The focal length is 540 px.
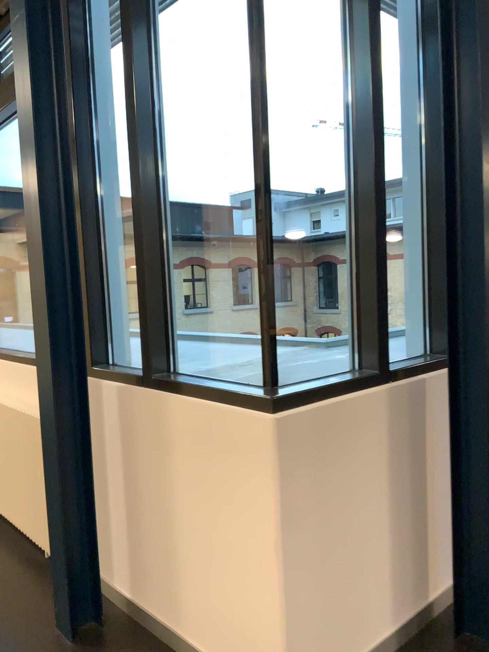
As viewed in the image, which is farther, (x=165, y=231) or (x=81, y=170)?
(x=81, y=170)

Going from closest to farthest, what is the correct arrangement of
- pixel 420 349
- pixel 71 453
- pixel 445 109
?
pixel 445 109 → pixel 71 453 → pixel 420 349

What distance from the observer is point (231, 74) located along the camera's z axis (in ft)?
14.6

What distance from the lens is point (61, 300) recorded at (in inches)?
91.1

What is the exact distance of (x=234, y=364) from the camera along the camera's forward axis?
2178 millimetres

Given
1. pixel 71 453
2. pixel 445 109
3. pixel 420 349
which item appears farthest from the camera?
pixel 420 349

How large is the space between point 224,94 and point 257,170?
297 centimetres

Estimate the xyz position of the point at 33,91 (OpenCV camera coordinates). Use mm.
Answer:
(-879, -949, 2273)

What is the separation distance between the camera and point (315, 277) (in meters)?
2.20

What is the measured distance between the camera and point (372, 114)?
6.68ft

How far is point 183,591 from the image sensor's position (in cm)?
216

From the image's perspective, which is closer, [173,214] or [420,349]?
[173,214]

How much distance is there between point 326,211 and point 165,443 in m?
1.13

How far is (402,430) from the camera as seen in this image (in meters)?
2.16

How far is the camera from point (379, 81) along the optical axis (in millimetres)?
2064

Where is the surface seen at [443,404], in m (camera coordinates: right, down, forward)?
(0.83, 0.36, 2.25)

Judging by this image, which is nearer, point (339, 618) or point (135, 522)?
point (339, 618)

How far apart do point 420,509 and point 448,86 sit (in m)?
1.71

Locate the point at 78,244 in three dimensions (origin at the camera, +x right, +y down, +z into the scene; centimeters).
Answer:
(-76, -34, 252)

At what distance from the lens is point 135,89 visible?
7.15ft

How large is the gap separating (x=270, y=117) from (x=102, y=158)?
168 cm

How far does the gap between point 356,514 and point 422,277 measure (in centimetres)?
113

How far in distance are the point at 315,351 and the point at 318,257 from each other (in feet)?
1.92
